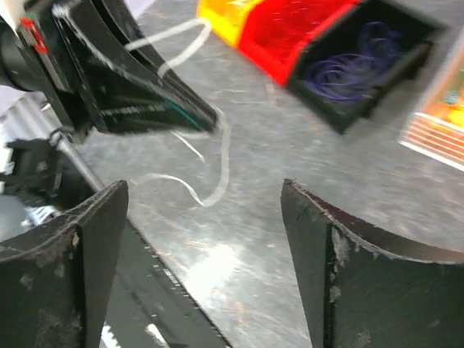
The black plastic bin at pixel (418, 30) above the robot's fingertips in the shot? Yes.
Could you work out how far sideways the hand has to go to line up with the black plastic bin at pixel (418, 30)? 287 millimeters right to line up with the black plastic bin.
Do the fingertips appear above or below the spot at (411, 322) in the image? The fingertips appear above the spot at (411, 322) in the image.
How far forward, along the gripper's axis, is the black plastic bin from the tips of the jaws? 311 millimeters ahead.
